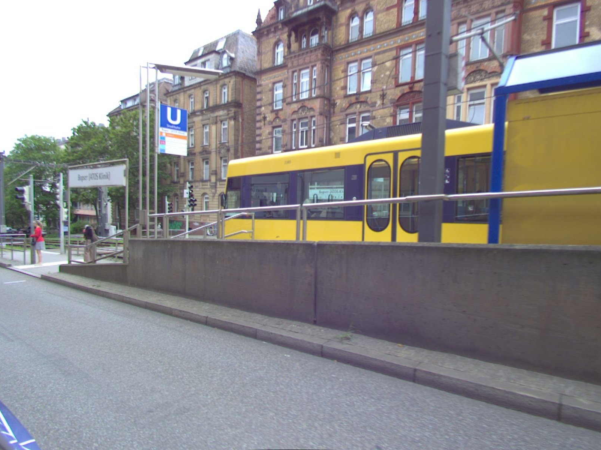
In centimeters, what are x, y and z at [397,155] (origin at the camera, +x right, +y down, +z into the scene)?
(194, -136, 755)

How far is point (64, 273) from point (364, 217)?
905 centimetres

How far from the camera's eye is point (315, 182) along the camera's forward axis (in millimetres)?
11972

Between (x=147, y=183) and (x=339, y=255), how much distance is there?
17.5ft

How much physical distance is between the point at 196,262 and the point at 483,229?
5.04 metres

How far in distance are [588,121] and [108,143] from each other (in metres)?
45.9

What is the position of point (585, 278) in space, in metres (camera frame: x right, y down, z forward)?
(2.32, 0.42, 3.10)

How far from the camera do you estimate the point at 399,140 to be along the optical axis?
297 inches

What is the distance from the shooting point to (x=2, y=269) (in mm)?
14127

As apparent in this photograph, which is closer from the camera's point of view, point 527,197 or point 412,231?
point 527,197

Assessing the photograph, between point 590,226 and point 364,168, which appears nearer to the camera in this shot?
point 590,226

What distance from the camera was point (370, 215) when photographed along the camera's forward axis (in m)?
8.10

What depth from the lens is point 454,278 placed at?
3740 millimetres

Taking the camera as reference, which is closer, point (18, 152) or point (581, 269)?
point (581, 269)

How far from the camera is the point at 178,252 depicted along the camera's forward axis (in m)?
7.04

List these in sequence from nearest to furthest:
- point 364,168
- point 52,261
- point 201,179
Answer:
1. point 364,168
2. point 52,261
3. point 201,179

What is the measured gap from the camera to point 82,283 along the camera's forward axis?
9.33 m

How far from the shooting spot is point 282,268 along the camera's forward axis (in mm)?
5269

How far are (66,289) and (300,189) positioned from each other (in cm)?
718

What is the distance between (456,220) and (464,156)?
1.15 meters

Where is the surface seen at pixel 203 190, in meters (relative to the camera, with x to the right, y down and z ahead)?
(-10.15, -3.56, 39.18)

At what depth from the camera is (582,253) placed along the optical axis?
313 cm

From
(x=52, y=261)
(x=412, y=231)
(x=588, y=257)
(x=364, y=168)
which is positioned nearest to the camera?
(x=588, y=257)
